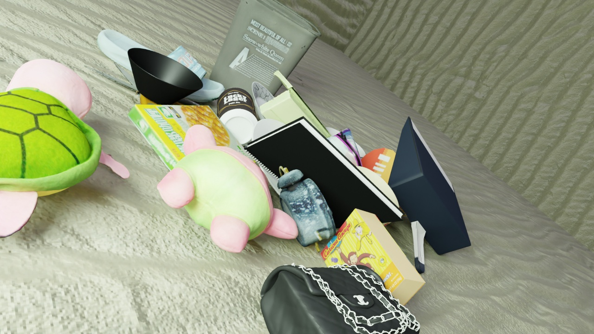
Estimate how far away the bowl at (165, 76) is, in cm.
68.9
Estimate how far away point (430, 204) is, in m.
0.786
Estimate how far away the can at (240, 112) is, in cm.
78.1
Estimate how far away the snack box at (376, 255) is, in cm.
56.4
